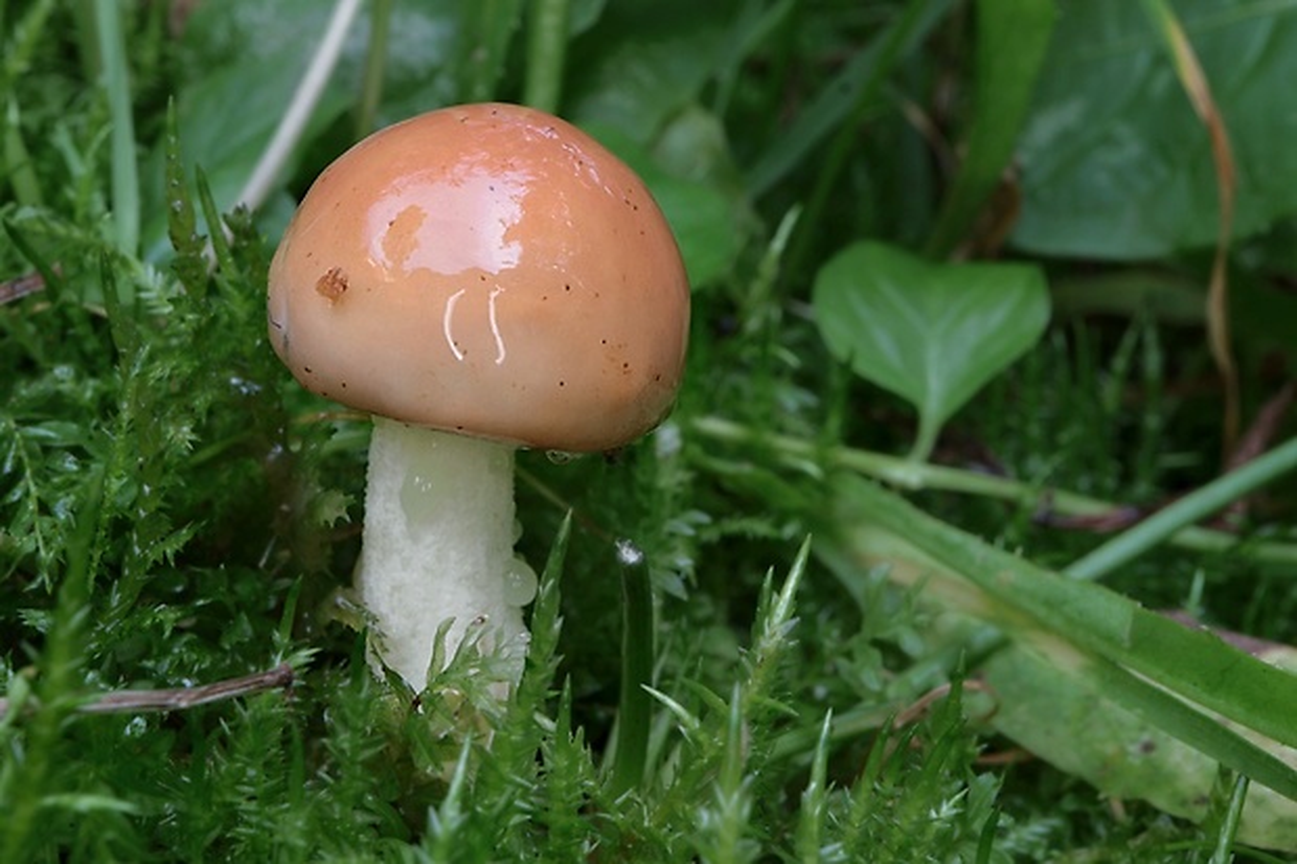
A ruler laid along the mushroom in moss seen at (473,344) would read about 5.0 cm.
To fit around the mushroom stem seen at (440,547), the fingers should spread 1.5 cm.
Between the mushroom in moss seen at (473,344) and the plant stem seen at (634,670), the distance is 3.5 cm.
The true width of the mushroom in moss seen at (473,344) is 3.5 cm.
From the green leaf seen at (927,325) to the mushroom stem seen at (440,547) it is 8.6 cm.
